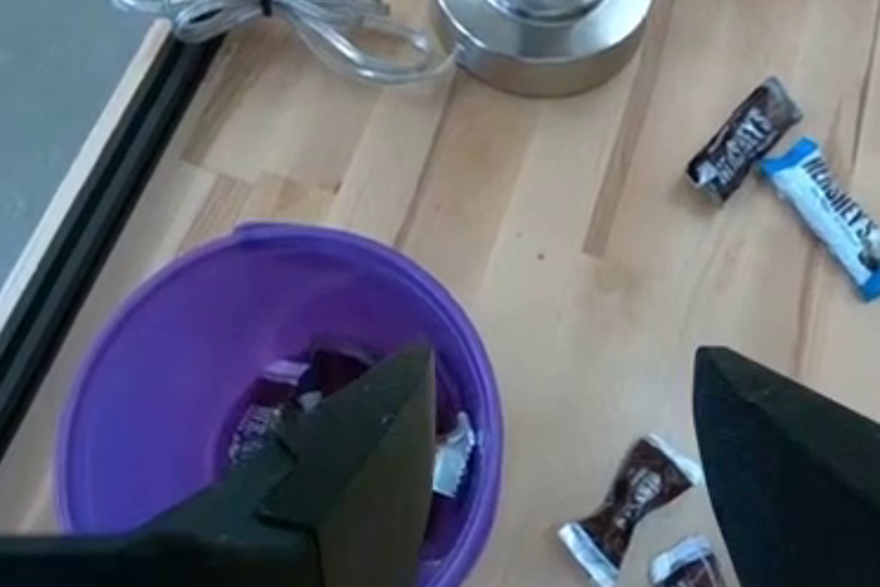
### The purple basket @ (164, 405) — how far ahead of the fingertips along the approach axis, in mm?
167 mm.

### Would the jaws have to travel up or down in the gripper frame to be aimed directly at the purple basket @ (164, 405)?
Down.

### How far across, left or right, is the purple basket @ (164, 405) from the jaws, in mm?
Left: 144 mm.

